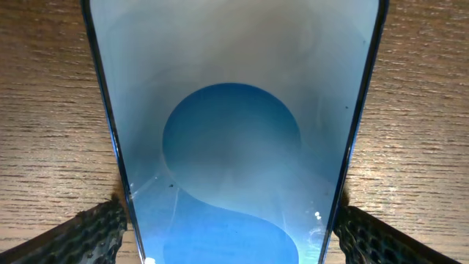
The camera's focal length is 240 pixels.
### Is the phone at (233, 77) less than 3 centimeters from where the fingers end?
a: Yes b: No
b: No

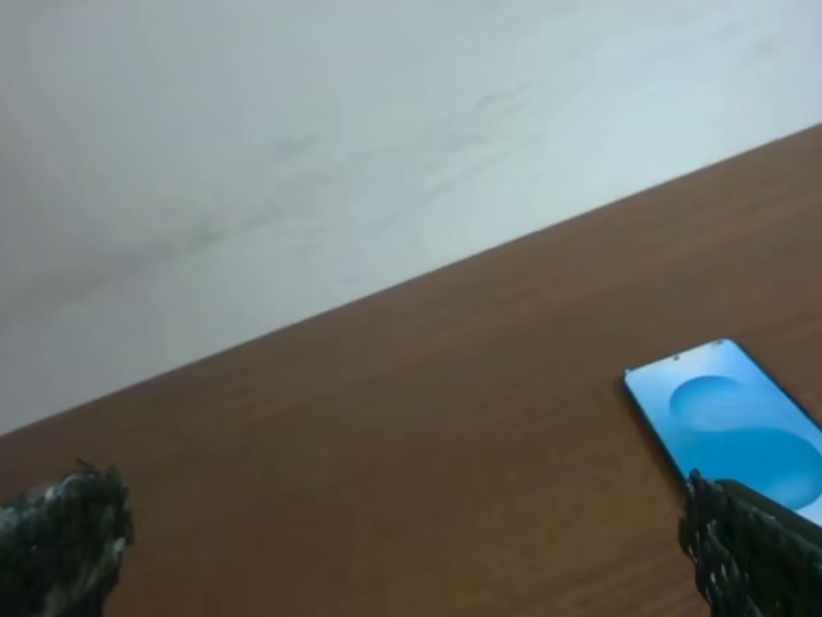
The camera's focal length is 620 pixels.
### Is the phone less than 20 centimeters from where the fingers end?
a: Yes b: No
b: No

